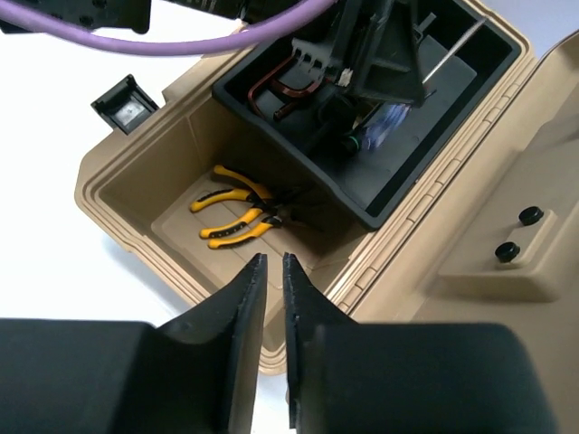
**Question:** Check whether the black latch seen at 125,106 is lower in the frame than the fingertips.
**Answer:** Nope

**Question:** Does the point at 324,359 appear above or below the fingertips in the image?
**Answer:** Below

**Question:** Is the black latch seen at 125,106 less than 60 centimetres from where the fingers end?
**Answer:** Yep

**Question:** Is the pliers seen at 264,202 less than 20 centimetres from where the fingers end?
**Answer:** Nope

